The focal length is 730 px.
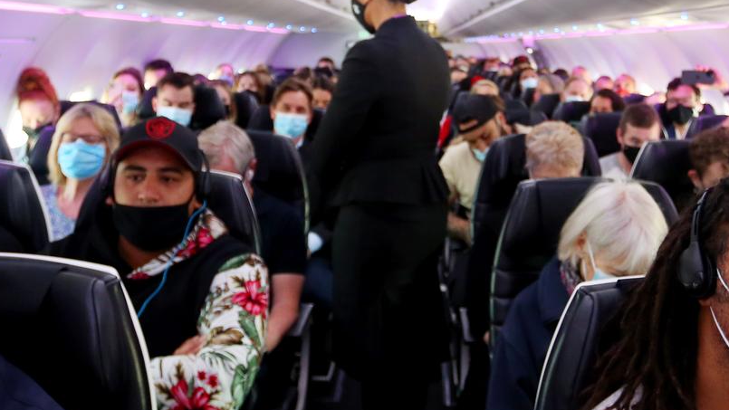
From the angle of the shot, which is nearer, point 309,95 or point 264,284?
point 264,284

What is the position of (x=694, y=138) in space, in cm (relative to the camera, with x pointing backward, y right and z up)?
(-378, 169, 34)

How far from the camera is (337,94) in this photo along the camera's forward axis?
291 cm

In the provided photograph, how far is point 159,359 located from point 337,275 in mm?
1241

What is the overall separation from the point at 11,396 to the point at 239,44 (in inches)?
651

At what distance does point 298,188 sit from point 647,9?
3896 mm

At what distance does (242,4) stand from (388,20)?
22.2 ft

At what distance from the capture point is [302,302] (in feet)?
12.8

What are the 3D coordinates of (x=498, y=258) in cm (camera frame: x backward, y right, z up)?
(-297, 55, -22)

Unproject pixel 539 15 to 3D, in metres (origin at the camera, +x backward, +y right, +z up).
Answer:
(-9.88, 2.33, 2.51)

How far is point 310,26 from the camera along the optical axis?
18.0 metres

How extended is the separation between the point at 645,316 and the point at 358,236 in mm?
1676

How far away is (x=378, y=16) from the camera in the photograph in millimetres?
2996

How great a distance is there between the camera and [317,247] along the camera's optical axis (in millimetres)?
4224

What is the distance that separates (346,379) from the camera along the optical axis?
15.6ft

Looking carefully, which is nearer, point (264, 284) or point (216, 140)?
point (264, 284)

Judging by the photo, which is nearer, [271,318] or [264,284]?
[264,284]

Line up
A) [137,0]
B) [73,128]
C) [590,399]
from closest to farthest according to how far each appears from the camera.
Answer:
[590,399] < [73,128] < [137,0]

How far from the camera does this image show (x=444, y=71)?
3097 millimetres

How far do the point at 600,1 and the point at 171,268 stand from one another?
532 centimetres

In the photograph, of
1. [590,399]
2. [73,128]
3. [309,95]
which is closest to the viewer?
[590,399]

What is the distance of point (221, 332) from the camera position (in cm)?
211

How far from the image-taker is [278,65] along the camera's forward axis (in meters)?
24.6
